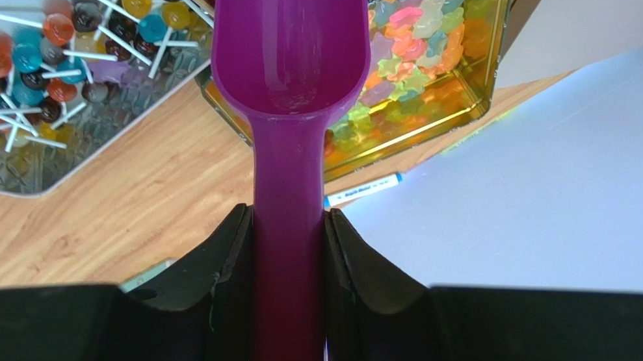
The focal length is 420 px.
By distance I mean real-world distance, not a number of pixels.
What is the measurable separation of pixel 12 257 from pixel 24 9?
31.0cm

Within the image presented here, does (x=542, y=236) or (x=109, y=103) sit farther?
(x=542, y=236)

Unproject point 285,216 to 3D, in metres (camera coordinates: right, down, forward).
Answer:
(-0.010, 0.010, 0.115)

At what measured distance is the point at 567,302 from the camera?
0.118 feet

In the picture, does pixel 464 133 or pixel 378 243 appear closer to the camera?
pixel 464 133

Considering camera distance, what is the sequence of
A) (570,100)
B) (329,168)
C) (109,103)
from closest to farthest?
(109,103) < (329,168) < (570,100)

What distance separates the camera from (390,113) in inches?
14.30

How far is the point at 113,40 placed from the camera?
20.6cm

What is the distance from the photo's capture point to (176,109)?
291mm

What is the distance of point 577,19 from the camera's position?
32.7cm

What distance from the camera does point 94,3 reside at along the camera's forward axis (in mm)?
193

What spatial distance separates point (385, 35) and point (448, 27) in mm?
51

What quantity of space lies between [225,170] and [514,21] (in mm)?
268

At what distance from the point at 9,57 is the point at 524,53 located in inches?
13.99

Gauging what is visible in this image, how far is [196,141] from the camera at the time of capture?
333mm

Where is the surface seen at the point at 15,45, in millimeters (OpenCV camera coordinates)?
(-157, -69, 199)

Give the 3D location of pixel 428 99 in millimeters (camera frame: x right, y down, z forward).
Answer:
(90, -69, 360)

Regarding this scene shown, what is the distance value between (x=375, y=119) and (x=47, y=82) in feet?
0.81

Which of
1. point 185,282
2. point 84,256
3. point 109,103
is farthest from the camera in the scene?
point 84,256

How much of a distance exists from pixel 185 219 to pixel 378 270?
393mm

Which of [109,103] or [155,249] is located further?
[155,249]

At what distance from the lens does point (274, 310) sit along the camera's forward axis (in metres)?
0.11

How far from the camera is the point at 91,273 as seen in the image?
486 mm
